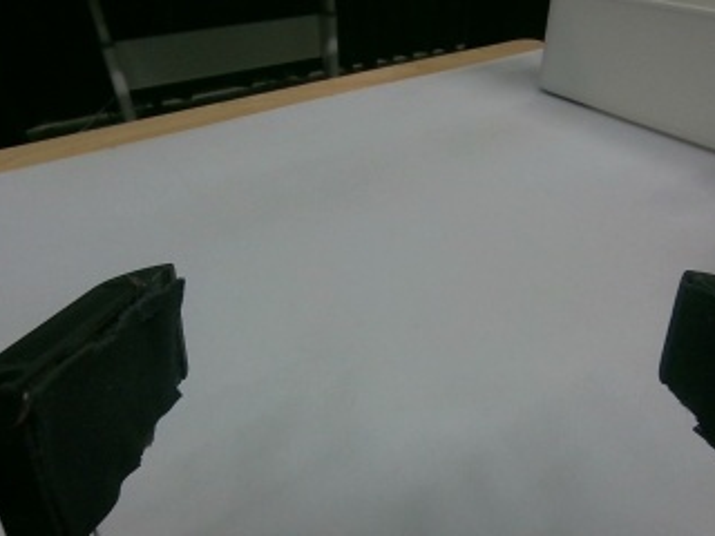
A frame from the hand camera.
Is pixel <526, 427> further away from the camera than the tray at <711, 77>? Return a boolean.
False
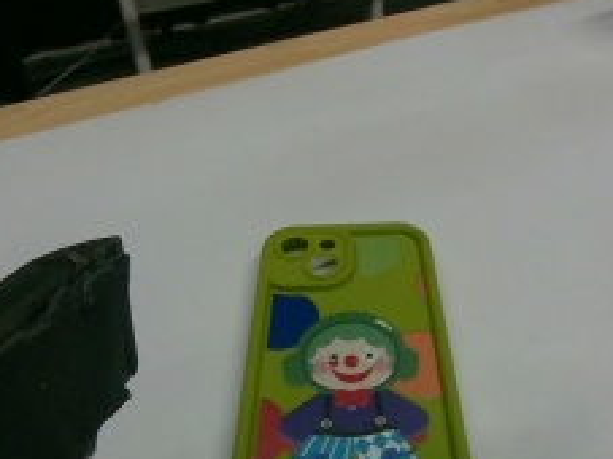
Is the case at <357, 403> further away from the camera than pixel <66, 120>? Return a boolean.
False
